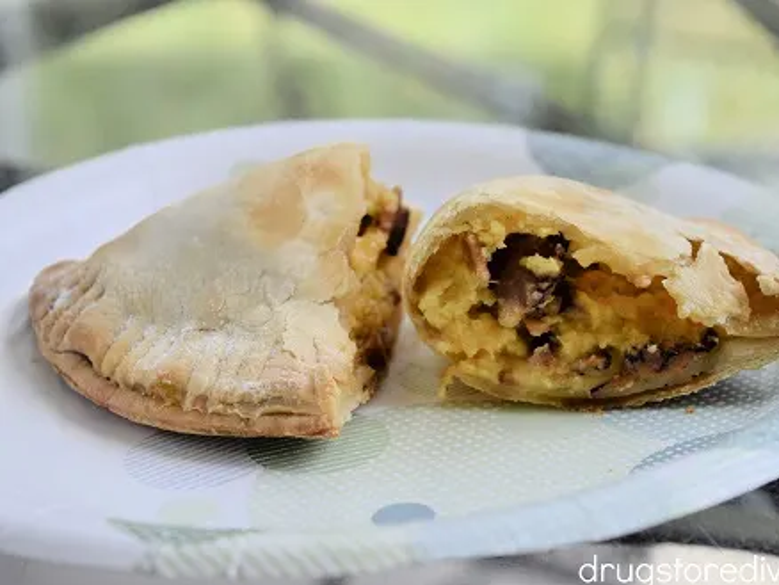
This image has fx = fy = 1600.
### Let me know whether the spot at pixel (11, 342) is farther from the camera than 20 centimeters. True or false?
true

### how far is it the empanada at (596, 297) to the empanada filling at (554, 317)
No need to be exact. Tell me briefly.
About 1 centimeter, straight-line.

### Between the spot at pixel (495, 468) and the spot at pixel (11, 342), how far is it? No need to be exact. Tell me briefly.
About 11 centimeters, straight-line.

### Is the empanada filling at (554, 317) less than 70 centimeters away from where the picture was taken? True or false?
true

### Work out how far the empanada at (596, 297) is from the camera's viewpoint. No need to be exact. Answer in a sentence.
The camera is 33 centimeters from the empanada at (596, 297).

